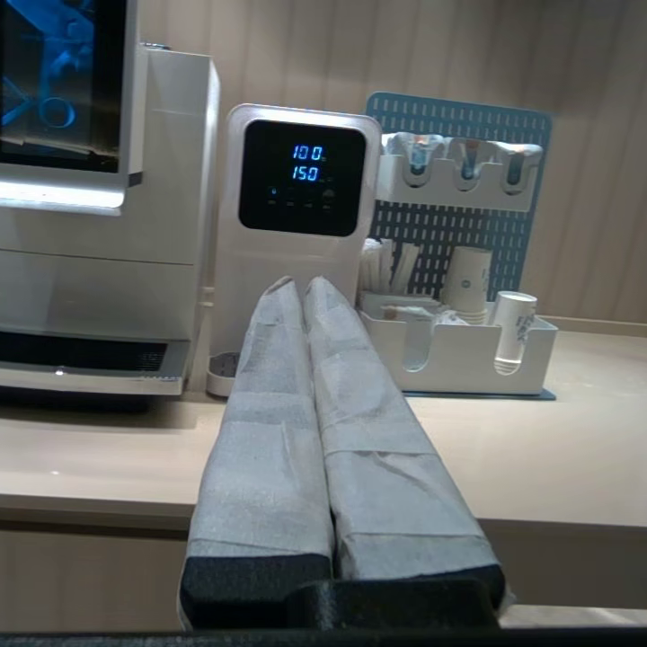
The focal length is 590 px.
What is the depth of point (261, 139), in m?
0.677
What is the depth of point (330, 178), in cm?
69.2
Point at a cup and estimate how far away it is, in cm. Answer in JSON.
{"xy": [516, 306], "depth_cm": 81.1}
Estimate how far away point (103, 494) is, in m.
0.519
